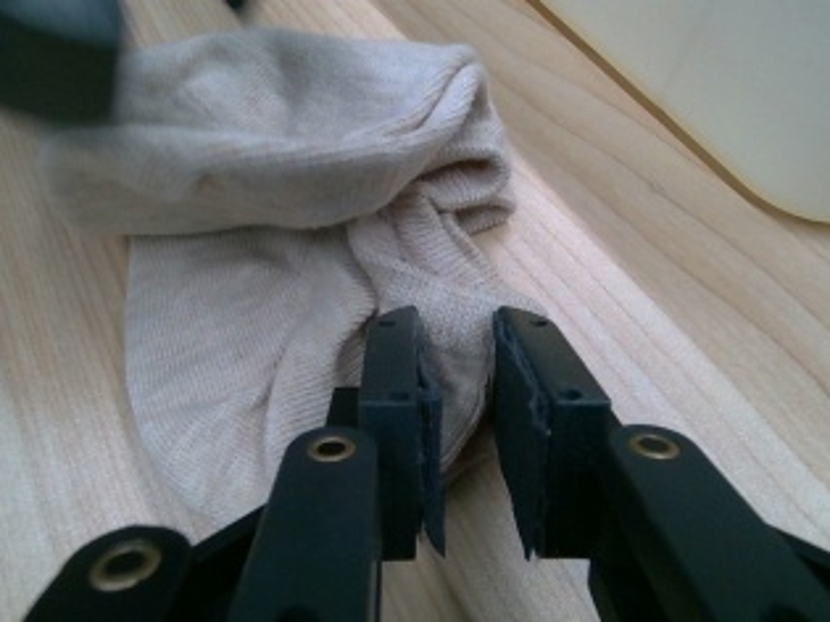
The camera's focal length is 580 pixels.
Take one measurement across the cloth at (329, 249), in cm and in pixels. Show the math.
Actual size ≈ 8.5 cm
Edge pixels: (128, 300), (509, 205)
Size in pixels = √((509 - 128)² + (300 - 205)²) = 393 px
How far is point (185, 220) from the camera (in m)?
0.11
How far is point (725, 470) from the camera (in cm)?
11.2
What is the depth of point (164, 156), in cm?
9.4
